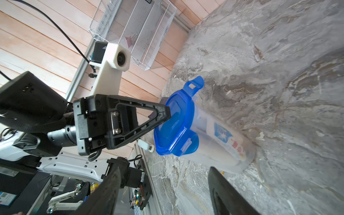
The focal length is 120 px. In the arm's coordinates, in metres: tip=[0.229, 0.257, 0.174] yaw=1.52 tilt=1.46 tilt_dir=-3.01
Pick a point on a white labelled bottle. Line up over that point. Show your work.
White labelled bottle: pixel (222, 134)
Going straight down, the gripper lands at: (275, 208)
Gap right in the image ≈ 0.014 m (measured parallel to the ground, though from here the point appears left of the landing spot)
Gap up in the image ≈ 0.064 m
Image right, in the arm's axes = (cos(yaw), sin(yaw)) = (cos(1.52), sin(1.52)) = (0.051, 0.999)
Image up, in the arm's axes = (-sin(yaw), cos(yaw)) = (-0.999, 0.051)
Move = gap right × image right + gap up × image up = 0.014 × (0.051, 0.999) + 0.064 × (-0.999, 0.051) = (-0.063, 0.017) m
Goal = tip + move = (0.229, 0.257) + (-0.063, 0.017) = (0.166, 0.274) m
Length of the move = √((-0.063)² + 0.017²) = 0.065 m
Lined up to begin with (within 0.02 m)? 0.065 ≥ 0.02, so no
